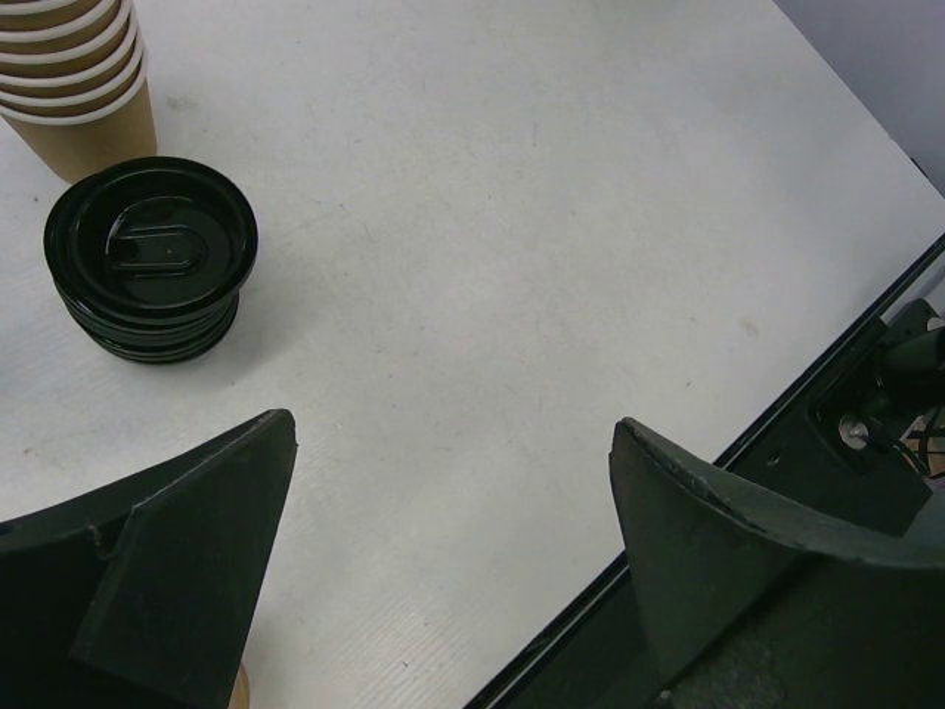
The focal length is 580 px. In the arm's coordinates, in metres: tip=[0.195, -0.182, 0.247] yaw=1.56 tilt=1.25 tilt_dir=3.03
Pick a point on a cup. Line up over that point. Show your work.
Cup: at (74, 59)
Going straight down, the gripper lands at: (359, 511)
Offset right in the image ≈ -0.159 m
Offset up in the image ≈ 0.187 m
Image right, in the arm's axes = (cos(yaw), sin(yaw)) = (cos(1.56), sin(1.56)) = (0.011, 1.000)
Image up, in the arm's axes = (-sin(yaw), cos(yaw)) = (-1.000, 0.011)
Move = offset right · image right + offset up · image up = -0.159 · (0.011, 1.000) + 0.187 · (-1.000, 0.011) = (-0.189, -0.157) m
Goal = tip + move = (0.195, -0.182) + (-0.189, -0.157) = (0.006, -0.339) m
Length of the move = √((-0.189)² + (-0.157)²) = 0.246 m
Already lined up (within 0.02 m)? 0.246 ≥ 0.02, so no
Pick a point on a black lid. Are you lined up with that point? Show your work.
Black lid: at (152, 242)
Going straight down, the gripper lands at: (359, 511)
Offset right in the image ≈ -0.122 m
Offset up in the image ≈ 0.121 m
Image right, in the arm's axes = (cos(yaw), sin(yaw)) = (cos(1.56), sin(1.56)) = (0.011, 1.000)
Image up, in the arm's axes = (-sin(yaw), cos(yaw)) = (-1.000, 0.011)
Move = offset right · image right + offset up · image up = -0.122 · (0.011, 1.000) + 0.121 · (-1.000, 0.011) = (-0.122, -0.121) m
Goal = tip + move = (0.195, -0.182) + (-0.122, -0.121) = (0.073, -0.303) m
Length of the move = √((-0.122)² + (-0.121)²) = 0.172 m
Lined up (within 0.02 m)? 0.172 ≥ 0.02, so no
